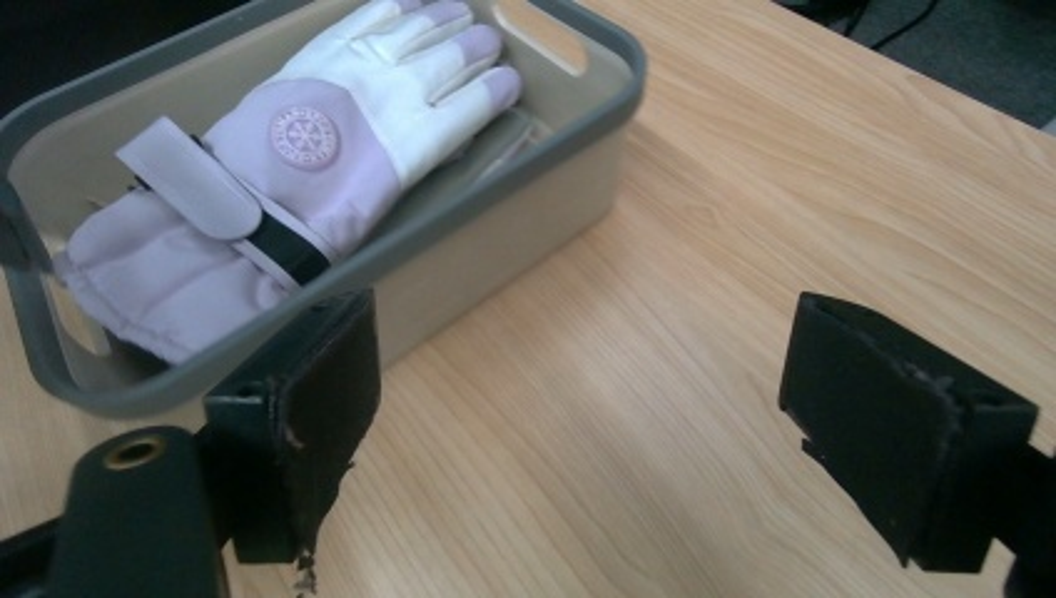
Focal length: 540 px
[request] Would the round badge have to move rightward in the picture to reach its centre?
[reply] yes
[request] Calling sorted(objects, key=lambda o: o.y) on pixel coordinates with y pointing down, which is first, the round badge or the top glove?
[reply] the round badge
